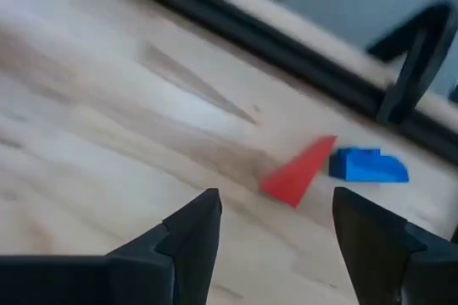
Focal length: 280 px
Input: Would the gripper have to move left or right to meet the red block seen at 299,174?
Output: right
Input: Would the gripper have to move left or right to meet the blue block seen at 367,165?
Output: right
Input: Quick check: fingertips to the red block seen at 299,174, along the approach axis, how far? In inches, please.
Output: 4.2 inches
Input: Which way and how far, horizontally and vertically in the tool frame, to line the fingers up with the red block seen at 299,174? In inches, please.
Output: right: 1.2 inches; down: 1.5 inches
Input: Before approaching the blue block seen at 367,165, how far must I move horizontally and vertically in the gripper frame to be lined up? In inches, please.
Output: right: 3.0 inches; down: 0.8 inches
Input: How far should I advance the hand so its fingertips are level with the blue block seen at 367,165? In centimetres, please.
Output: 8.8 centimetres
